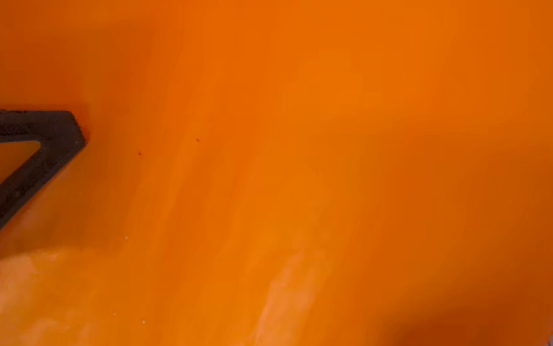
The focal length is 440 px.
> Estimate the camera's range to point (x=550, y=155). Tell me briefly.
12.0 centimeters or so.
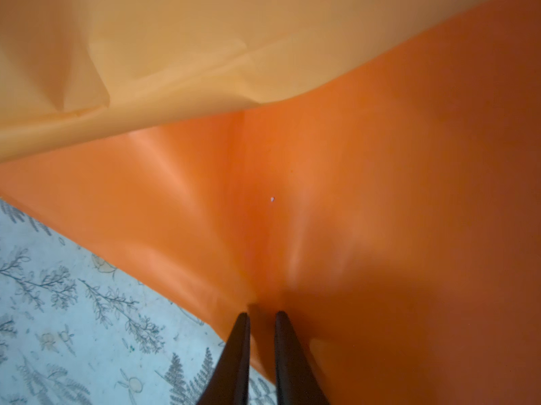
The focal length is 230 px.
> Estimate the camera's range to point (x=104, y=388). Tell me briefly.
12.5 centimeters or so.
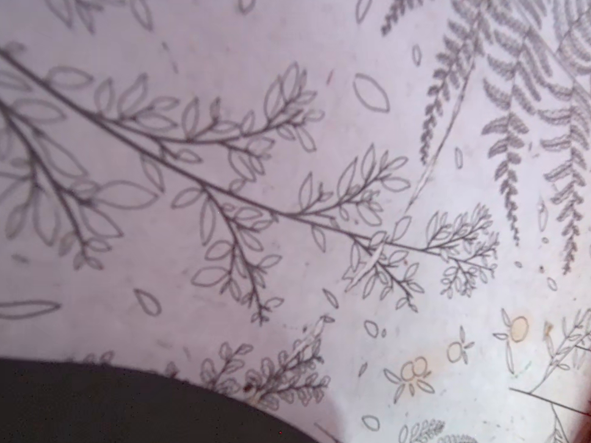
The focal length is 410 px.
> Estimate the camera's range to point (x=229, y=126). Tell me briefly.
8.0 centimeters or so.
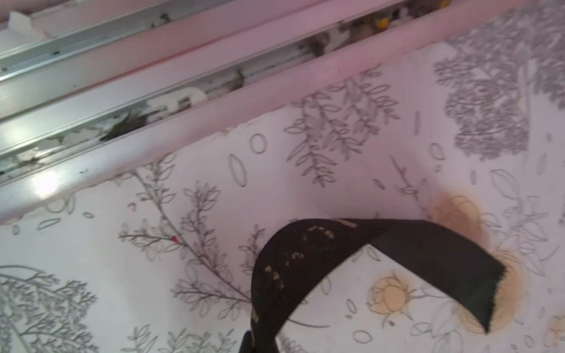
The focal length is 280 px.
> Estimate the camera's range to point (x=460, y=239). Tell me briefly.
12.8 centimeters or so.
